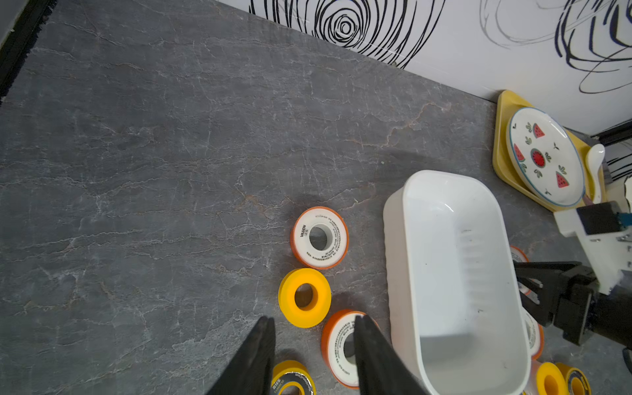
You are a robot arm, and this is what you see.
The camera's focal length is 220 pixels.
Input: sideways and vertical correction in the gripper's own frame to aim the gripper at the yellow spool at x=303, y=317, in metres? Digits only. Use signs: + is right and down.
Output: [-0.011, 0.126]
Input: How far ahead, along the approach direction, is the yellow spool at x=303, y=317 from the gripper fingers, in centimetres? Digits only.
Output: 9.7
